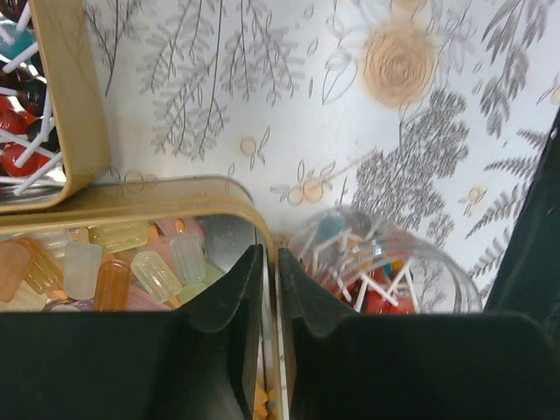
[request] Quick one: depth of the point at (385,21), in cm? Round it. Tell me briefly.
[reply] The depth of the point at (385,21) is 17 cm.
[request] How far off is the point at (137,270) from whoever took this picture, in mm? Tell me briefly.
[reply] The z-distance from the camera to the point at (137,270) is 162 mm.
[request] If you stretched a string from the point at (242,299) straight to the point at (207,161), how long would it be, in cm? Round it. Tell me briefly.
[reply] The distance separating the point at (242,299) and the point at (207,161) is roughly 10 cm.
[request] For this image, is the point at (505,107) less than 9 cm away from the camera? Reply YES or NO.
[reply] NO
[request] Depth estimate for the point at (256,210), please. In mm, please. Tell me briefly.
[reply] The camera sees the point at (256,210) at a depth of 178 mm.
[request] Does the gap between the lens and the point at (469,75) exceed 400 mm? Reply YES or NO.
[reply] NO
